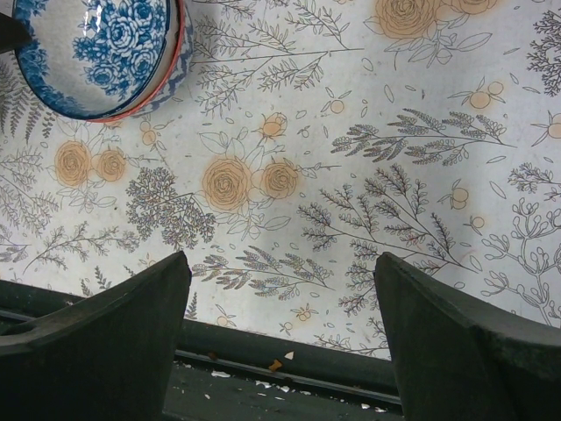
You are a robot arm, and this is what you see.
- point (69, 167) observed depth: 0.328 m.
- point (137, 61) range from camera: 0.276 m.
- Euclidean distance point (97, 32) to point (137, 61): 0.038 m.
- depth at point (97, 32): 0.278 m.
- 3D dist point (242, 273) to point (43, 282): 0.193 m.
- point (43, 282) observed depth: 0.338 m.
